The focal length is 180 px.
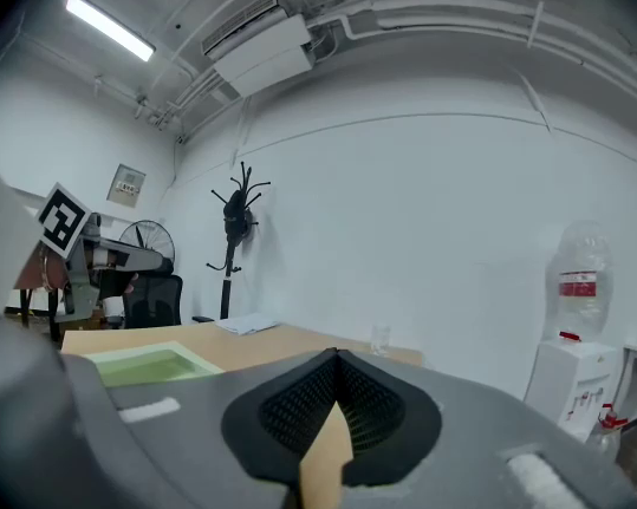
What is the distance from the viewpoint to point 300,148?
122.1 centimetres

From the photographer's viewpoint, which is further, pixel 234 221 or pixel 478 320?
pixel 234 221

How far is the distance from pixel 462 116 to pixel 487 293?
3.424 ft

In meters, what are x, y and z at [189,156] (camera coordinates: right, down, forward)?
(-1.967, -1.481, 2.266)

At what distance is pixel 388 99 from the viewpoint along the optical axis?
97.9cm

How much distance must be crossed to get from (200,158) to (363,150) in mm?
2183

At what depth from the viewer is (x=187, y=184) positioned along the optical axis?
2038 millimetres

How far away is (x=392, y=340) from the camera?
0.73 m

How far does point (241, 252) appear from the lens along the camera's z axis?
50.69 inches

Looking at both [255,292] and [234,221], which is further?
[255,292]

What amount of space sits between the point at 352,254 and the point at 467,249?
0.55 m

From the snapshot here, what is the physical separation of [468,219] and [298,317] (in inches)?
40.13

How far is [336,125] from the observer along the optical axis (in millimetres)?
1121

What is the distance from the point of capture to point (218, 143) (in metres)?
1.87

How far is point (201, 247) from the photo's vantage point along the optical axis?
5.187ft

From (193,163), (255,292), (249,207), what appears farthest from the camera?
(193,163)

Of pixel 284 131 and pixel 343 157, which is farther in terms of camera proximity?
pixel 284 131

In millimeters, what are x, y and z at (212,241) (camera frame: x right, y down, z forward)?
(-953, -121, 1507)

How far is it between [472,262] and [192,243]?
7.410ft

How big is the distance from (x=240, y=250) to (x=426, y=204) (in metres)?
1.24

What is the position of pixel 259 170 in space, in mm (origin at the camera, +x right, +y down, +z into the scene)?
(-488, -682, 1379)

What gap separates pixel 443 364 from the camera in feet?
1.99

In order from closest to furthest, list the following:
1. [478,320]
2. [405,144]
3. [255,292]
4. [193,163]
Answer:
1. [478,320]
2. [405,144]
3. [255,292]
4. [193,163]
